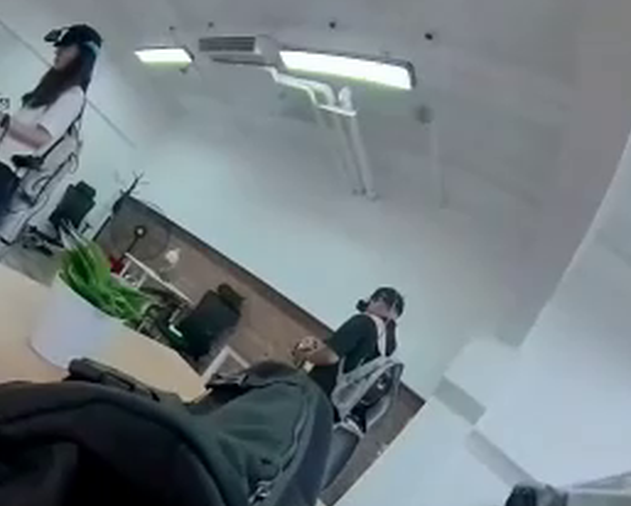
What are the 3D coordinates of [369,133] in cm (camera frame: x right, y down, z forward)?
(55.8, -121.7, 399.9)

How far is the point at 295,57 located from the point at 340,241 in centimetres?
172.3

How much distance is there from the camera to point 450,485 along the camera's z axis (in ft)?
8.01

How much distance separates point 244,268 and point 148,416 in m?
4.03

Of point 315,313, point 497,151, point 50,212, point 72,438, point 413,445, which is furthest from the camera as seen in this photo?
point 50,212

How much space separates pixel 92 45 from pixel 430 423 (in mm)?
3263

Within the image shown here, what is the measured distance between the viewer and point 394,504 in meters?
2.44

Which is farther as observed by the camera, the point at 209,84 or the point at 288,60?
the point at 209,84

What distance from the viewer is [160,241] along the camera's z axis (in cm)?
455.5

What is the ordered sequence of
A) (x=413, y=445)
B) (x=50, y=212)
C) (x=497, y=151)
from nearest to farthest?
(x=413, y=445), (x=497, y=151), (x=50, y=212)

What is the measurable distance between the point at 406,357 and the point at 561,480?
157.6 centimetres

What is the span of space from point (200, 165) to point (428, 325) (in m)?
3.58

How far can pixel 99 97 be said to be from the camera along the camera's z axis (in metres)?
5.04

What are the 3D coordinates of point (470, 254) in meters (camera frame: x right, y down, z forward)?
(1.405, -0.034, 3.472)

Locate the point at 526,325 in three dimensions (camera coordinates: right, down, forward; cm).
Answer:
(143.6, 40.7, 242.5)

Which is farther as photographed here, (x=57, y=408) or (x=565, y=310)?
(x=565, y=310)

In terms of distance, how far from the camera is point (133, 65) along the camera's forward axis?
5249mm

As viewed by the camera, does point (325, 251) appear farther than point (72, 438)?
Yes

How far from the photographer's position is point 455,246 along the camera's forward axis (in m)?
3.54

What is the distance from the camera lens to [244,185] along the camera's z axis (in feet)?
15.19

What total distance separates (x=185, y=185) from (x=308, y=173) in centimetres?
170.7

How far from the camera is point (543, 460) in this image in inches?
92.92

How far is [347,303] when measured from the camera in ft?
11.63
